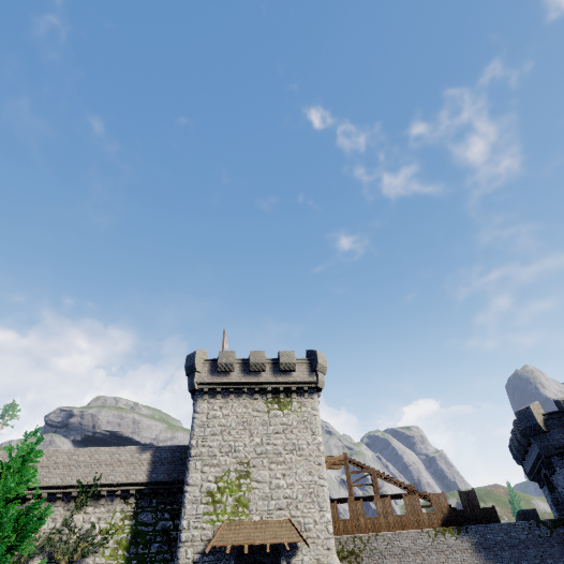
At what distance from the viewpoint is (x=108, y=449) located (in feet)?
84.8

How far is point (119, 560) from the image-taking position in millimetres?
21799

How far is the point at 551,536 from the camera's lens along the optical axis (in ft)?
68.6

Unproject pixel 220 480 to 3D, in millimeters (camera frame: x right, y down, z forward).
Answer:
(-4231, 13937, 22829)

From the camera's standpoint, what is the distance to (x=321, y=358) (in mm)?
29081

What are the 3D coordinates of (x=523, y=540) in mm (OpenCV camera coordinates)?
(15635, 16992, 21014)

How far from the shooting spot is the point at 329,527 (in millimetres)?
21513

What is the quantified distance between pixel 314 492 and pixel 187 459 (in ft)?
30.5

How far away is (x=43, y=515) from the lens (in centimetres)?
844

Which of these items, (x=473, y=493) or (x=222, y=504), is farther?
(x=473, y=493)

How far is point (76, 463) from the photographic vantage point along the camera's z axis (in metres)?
25.0

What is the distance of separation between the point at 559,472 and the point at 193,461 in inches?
976

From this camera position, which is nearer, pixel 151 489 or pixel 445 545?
pixel 445 545

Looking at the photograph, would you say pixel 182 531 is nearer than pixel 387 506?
Yes

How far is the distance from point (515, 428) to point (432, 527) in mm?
10203

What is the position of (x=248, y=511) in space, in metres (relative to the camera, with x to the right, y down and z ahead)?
(-2.22, 15.39, 21.71)

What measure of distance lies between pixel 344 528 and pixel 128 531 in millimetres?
15198

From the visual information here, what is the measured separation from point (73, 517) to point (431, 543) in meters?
24.6

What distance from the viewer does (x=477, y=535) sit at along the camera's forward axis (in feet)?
70.8

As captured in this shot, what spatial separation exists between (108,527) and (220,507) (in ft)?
27.4

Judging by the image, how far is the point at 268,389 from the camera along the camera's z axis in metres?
27.2
